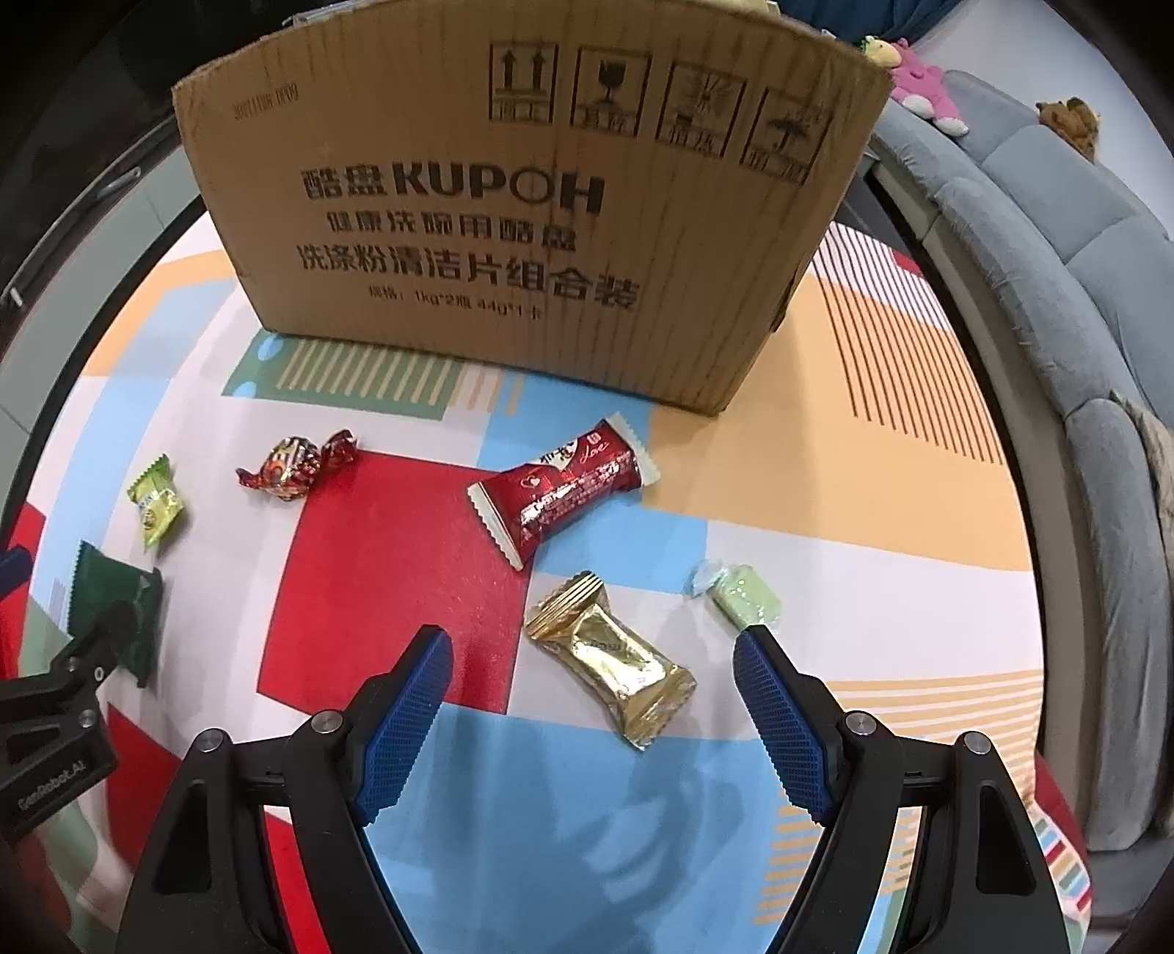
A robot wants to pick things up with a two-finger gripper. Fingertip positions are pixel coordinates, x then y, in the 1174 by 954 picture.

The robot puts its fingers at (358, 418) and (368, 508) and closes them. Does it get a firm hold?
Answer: No

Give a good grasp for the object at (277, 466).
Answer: [[297, 522], [300, 432]]

